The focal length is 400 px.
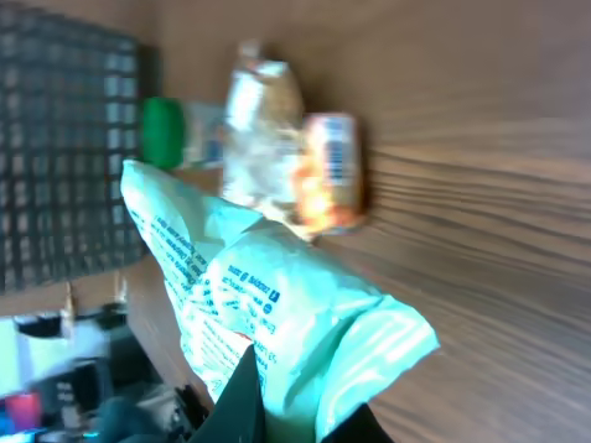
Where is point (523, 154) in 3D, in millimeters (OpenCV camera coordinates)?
(108, -32, 189)

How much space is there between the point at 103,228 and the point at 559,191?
1.818ft

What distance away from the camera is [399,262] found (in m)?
0.256

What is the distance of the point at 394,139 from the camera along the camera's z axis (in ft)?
0.825

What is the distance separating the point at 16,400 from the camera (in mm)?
2490

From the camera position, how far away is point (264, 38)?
1.201ft

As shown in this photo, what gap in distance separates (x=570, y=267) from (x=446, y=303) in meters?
0.070

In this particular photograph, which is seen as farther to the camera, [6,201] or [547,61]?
[6,201]

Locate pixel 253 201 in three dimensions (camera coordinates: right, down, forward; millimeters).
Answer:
(-37, -18, 359)

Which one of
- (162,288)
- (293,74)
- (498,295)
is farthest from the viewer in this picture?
(162,288)

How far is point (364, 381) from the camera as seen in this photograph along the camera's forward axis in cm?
6.5

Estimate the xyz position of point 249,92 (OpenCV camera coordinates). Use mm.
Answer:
(-35, -100, 309)

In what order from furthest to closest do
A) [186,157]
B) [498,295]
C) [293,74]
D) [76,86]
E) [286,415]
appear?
[76,86]
[186,157]
[293,74]
[498,295]
[286,415]

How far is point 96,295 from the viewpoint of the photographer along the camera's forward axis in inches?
36.68

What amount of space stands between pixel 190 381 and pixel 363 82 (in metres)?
0.510

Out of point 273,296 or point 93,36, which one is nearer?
point 273,296

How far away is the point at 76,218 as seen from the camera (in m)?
0.545

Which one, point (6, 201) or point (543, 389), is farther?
point (6, 201)

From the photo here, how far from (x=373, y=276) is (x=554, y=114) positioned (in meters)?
0.145

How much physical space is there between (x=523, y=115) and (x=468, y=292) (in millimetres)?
94

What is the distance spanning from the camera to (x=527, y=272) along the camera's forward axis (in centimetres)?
19.1

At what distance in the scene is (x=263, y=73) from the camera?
0.295m

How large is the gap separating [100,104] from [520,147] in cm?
53.0
